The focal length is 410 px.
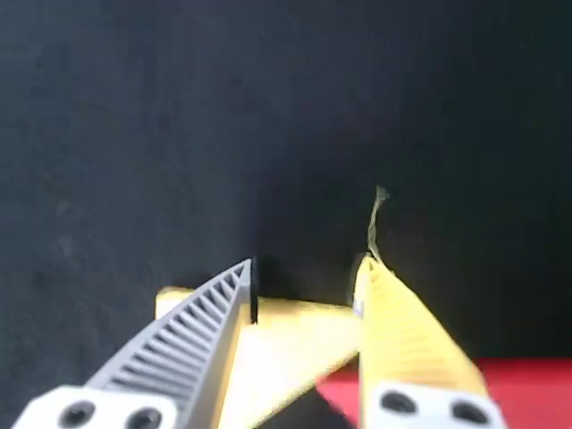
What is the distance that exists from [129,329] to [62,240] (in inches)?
1.51

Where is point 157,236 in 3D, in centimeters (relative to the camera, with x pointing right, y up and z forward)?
(-3.9, -0.9, 13.5)

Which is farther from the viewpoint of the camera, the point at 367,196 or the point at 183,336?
the point at 367,196

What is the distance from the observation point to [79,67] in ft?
0.402

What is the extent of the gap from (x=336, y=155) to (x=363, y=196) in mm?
15

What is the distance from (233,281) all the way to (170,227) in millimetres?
33

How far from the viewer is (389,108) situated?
11.7 centimetres

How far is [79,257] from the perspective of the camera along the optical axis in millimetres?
139

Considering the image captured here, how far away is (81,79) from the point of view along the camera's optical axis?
12.3 centimetres

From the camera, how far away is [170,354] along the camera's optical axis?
0.288ft

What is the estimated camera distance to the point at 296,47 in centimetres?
11.5

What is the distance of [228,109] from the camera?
122 millimetres

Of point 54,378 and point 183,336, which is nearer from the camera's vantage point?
point 183,336

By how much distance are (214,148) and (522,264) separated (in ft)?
0.330

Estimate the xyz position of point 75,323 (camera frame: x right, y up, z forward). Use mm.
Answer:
(-72, -41, 147)

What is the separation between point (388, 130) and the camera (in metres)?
0.119

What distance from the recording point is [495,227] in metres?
0.123

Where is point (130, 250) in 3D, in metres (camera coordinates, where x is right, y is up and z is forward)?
(-0.049, -0.014, 0.137)
